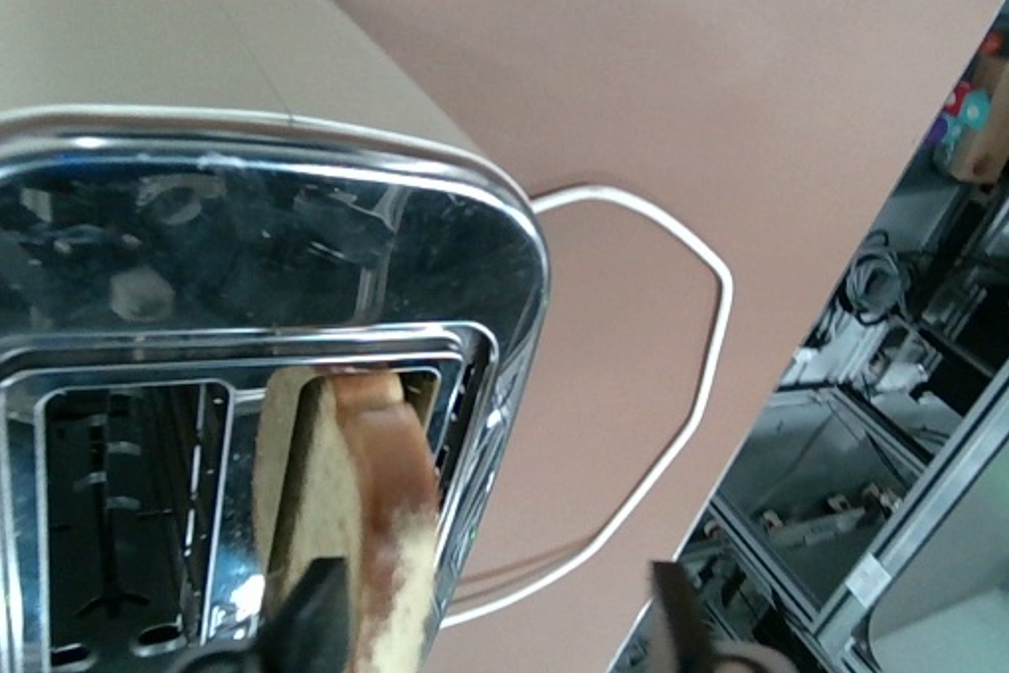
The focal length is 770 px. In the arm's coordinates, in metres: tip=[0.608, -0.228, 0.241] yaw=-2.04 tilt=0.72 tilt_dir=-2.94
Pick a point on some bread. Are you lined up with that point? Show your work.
Bread: pixel (363, 563)
Where the gripper would land if lowered straight down: (444, 492)
Gap right in the picture ≈ -0.024 m
Gap up in the picture ≈ -0.006 m
Picture right, in the arm's axes = (cos(yaw), sin(yaw)) = (cos(-2.04), sin(-2.04)) = (-0.452, -0.892)
Picture up, in the arm's axes = (-sin(yaw), cos(yaw)) = (0.892, -0.452)
Move = gap right × picture right + gap up × picture up = -0.024 × (-0.452, -0.892) + (-0.006) × (0.892, -0.452) = (0.005, 0.024) m
New position = tip + move = (0.608, -0.228) + (0.005, 0.024) = (0.613, -0.204) m
Length of the move = √(0.005² + 0.024²) = 0.025 m
Lined up (within 0.02 m)? 0.025 ≥ 0.02, so no
